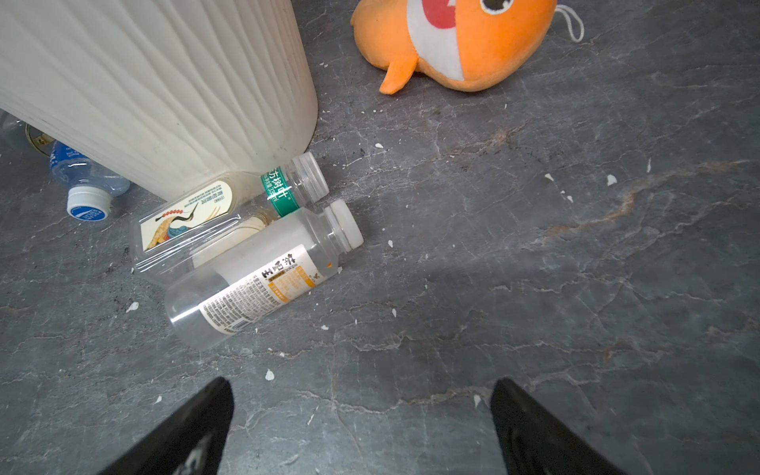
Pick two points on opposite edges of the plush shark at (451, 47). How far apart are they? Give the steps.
Real size ≈ 17.9 cm
Edge pixels: (358, 47), (537, 47)
Size in pixels = 537 - 358 = 179 px
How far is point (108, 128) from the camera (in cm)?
17.1
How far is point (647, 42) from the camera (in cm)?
27.5
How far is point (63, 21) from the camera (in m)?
0.124
